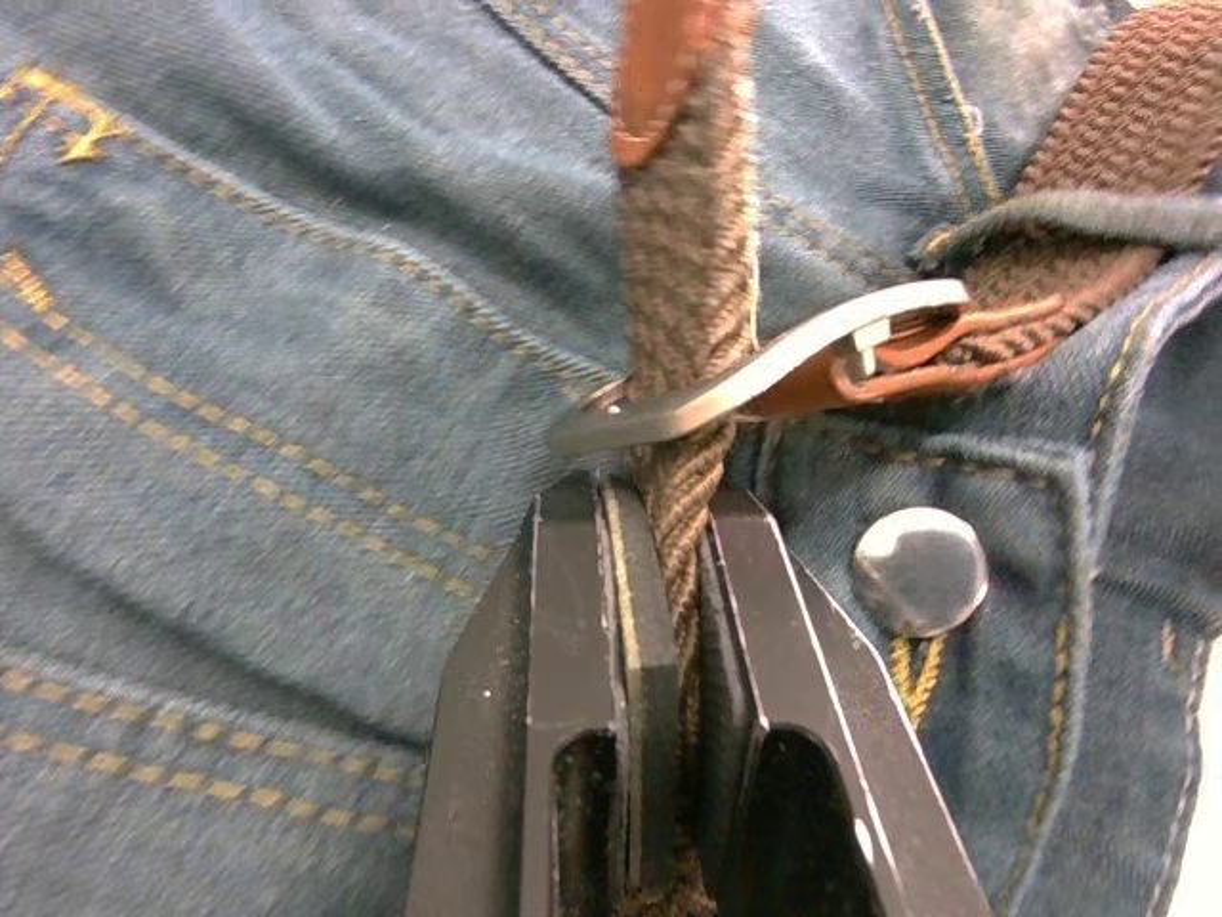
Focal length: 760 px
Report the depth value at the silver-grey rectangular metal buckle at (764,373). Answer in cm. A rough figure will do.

Approximately 7 cm.

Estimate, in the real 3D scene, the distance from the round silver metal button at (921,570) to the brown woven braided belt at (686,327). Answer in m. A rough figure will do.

approx 0.05 m

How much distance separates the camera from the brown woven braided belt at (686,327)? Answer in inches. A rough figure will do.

The depth is 3 in.

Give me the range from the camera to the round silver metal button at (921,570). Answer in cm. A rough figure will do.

I'd say 9 cm.

